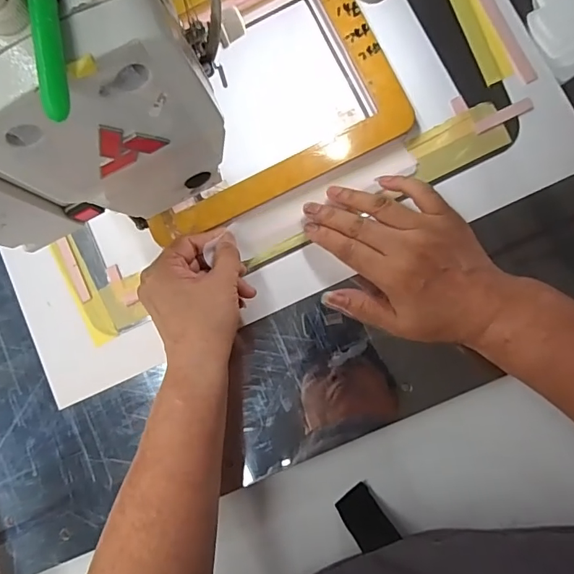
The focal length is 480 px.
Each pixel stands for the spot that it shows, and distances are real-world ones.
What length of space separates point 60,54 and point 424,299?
0.929 feet

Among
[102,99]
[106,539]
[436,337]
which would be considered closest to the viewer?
[102,99]

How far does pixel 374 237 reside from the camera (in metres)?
0.37

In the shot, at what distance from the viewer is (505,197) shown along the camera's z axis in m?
0.41

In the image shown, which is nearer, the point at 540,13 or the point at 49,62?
the point at 49,62

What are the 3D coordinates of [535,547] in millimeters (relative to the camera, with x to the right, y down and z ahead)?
(123, 130, 252)

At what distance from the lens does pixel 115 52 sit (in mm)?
167

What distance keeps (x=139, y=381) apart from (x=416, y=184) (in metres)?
0.29

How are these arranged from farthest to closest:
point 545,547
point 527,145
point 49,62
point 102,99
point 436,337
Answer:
1. point 527,145
2. point 436,337
3. point 545,547
4. point 102,99
5. point 49,62

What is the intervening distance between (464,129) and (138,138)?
0.981 feet

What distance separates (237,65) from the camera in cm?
43.7

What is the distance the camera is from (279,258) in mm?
419

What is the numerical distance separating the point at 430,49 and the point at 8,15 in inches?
14.09

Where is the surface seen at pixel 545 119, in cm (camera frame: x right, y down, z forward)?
(20.8, -13.7, 40.7)

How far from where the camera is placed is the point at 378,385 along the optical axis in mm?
840

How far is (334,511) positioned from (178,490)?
166mm

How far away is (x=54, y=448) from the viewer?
412 millimetres

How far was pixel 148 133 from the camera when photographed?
21.5 centimetres

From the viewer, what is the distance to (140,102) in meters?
0.20

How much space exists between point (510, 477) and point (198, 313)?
27.8 cm

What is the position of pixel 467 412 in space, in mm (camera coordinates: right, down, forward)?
(146, 103, 407)

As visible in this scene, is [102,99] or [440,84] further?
[440,84]

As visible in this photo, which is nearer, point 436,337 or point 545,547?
point 545,547
